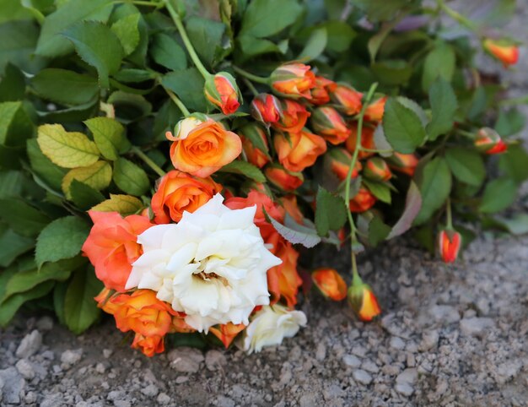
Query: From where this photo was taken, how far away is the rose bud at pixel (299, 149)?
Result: 0.613 metres.
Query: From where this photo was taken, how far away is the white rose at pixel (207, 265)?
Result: 0.557 metres.
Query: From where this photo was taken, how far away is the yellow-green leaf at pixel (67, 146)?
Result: 0.598 metres.
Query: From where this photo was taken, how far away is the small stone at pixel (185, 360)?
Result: 0.615 metres.
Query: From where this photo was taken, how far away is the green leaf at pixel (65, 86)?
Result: 0.634 metres.
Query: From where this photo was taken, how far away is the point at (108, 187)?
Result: 0.618 metres.
